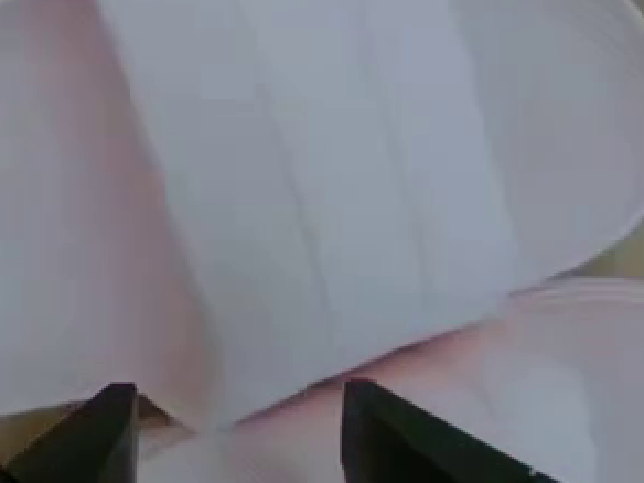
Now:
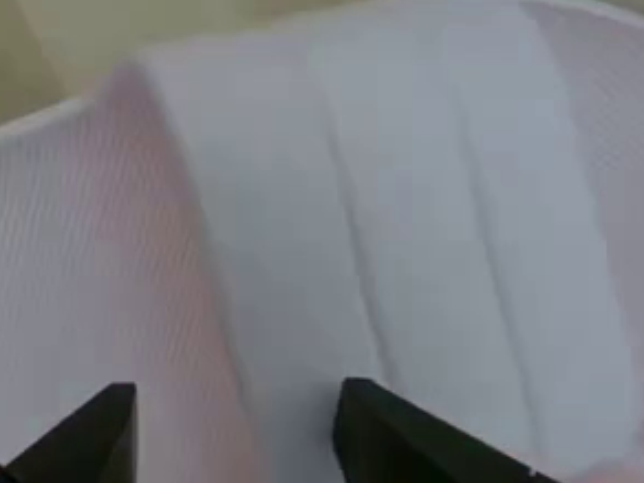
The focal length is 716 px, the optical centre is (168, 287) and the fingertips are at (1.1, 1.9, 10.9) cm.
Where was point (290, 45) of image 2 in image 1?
out of view
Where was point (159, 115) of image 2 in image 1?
out of view
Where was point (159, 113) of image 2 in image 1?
out of view
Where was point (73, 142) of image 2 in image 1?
[13, 26]
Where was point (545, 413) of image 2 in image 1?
[437, 287]
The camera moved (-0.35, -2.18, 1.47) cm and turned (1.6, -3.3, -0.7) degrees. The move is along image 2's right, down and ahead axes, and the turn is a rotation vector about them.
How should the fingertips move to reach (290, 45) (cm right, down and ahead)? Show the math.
Same point in image 1: out of view, so can't triangulate
Depth by eye ≈ 11.9 cm
Right of the camera = (x − centre x) × depth ÷ focal length = (290 − 168) × 11.9 ÷ 716 = 2.0 cm
Down from the camera = (y − centre y) × depth ÷ focal length = (45 − 287) × 11.9 ÷ 716 = -4.0 cm
From the fingertips = (right, down, depth) − fingertips = (2.0, -4.0, 11.9) − (1.1, 1.9, 10.9) = (0.9, -5.9, 1.0) cm
Would closing now pinch that exact spot? no
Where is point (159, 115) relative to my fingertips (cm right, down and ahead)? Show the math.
Same point in image 1: out of view, so can't triangulate
Depth by eye ≈ 11.7 cm
Right of the camera = (x − centre x) × depth ÷ focal length = (159 − 168) × 11.7 ÷ 716 = -0.1 cm
Down from the camera = (y − centre y) × depth ÷ focal length = (115 − 287) × 11.7 ÷ 716 = -2.8 cm
From the fingertips = (right, down, depth) − fingertips = (-0.1, -2.8, 11.7) − (1.1, 1.9, 10.9) = (-1.2, -4.7, 0.8) cm
Would closing now pinch that exact spot? no
